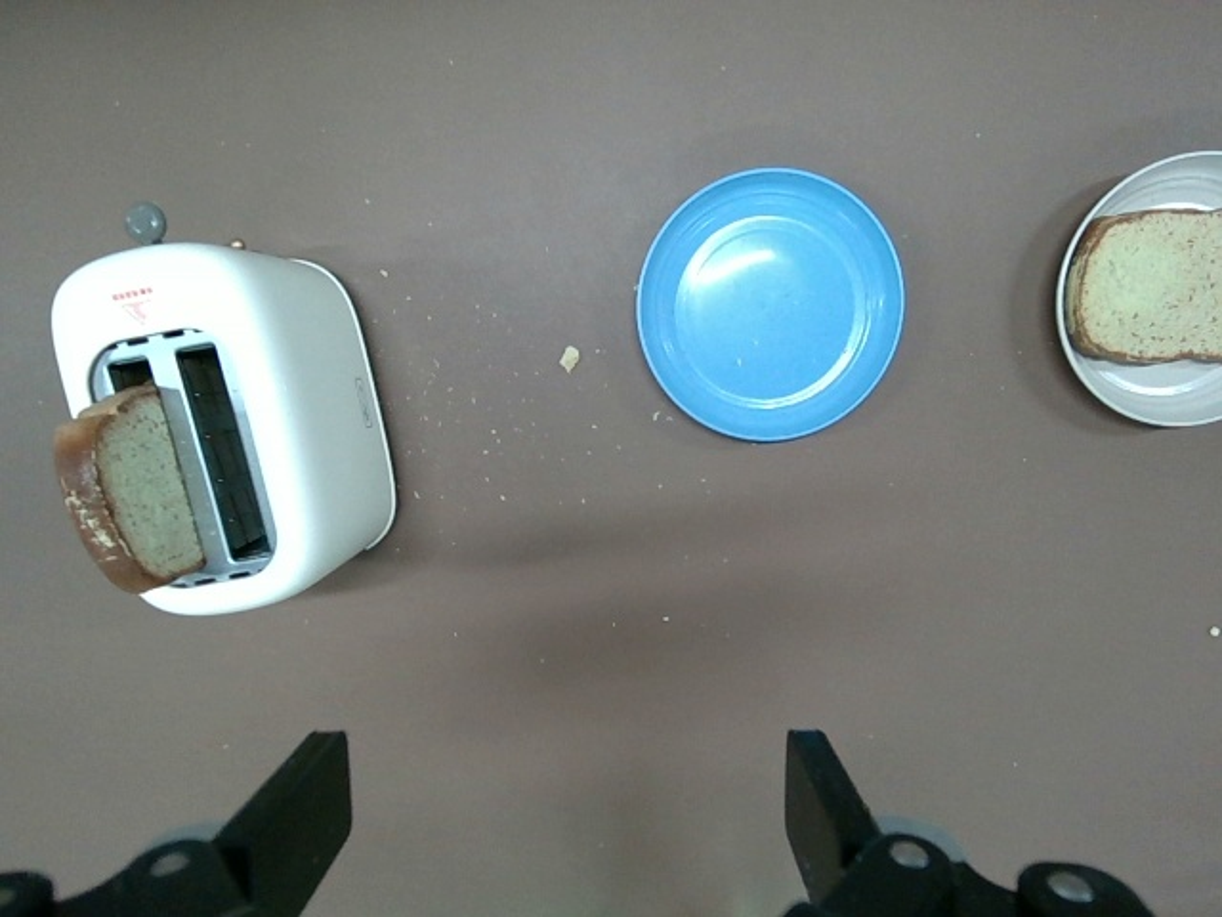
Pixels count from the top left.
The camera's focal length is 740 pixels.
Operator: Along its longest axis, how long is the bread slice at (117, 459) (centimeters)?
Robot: 10.1 cm
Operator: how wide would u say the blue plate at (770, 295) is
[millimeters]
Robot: 198 mm
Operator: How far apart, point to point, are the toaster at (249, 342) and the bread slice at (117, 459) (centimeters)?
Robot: 9.3 cm
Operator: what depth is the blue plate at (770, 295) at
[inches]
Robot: 22.2 in
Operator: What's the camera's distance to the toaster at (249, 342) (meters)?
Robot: 0.425 m
